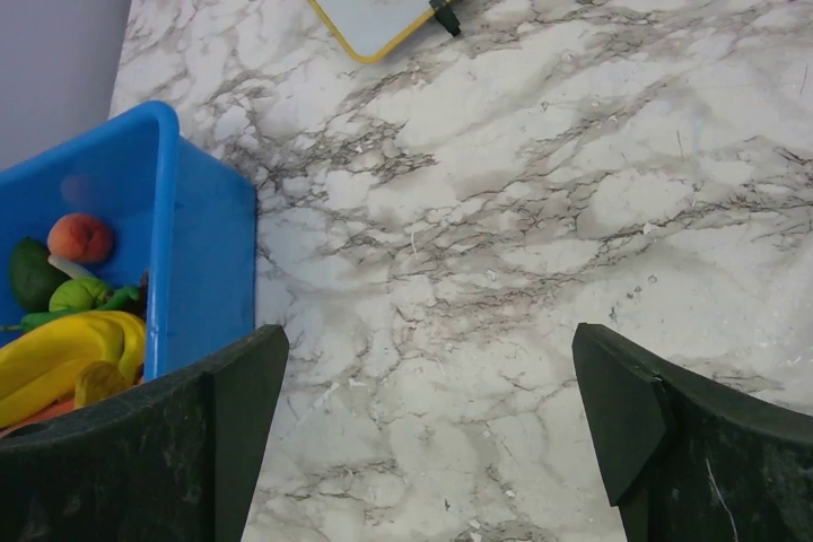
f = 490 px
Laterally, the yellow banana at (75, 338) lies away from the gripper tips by 33 centimeters left.
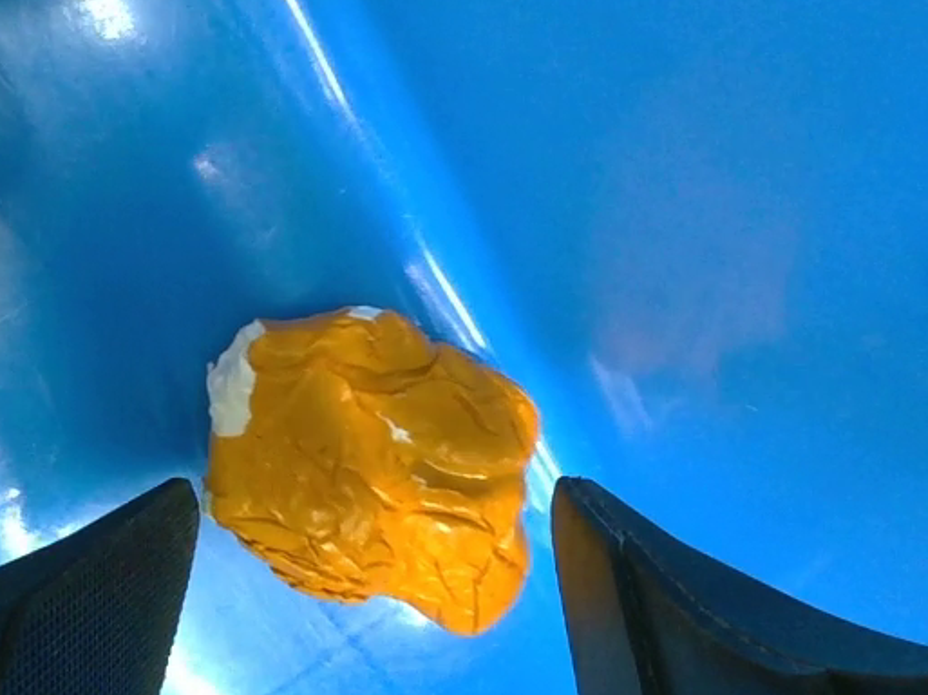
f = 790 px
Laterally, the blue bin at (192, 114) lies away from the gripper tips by 3 centimeters left.
